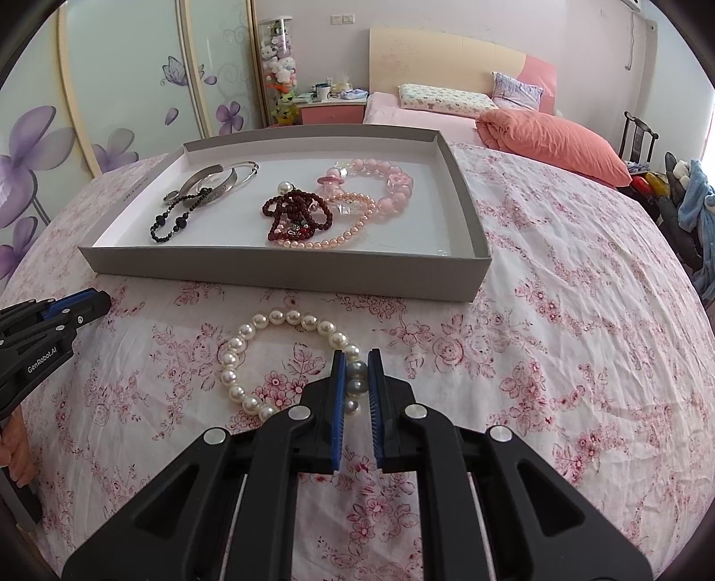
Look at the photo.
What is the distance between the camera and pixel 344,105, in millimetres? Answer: About 1565 millimetres
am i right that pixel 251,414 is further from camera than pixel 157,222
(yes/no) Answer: No
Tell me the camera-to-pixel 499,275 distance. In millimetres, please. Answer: About 164 millimetres
